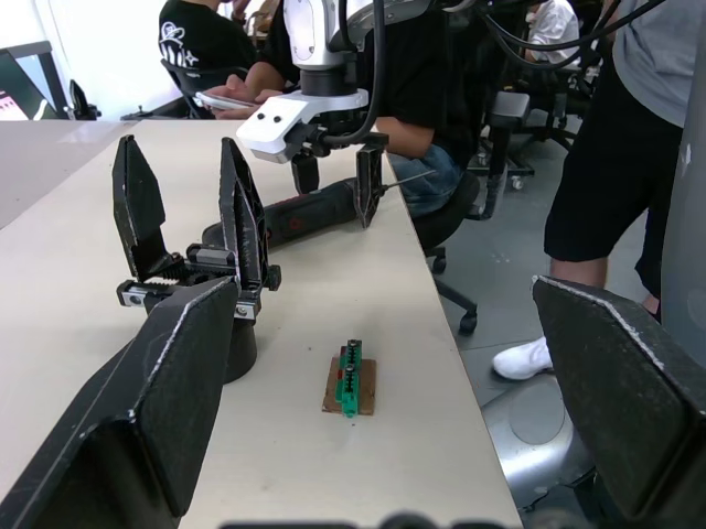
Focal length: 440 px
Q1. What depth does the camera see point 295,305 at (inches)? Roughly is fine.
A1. roughly 13 in

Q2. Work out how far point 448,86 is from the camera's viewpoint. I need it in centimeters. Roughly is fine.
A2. roughly 97 cm

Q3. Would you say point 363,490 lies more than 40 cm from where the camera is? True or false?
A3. false

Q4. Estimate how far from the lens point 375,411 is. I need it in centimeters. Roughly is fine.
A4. roughly 24 cm

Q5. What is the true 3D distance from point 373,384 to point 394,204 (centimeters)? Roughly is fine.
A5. roughly 25 cm

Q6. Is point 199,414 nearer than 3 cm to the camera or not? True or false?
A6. false

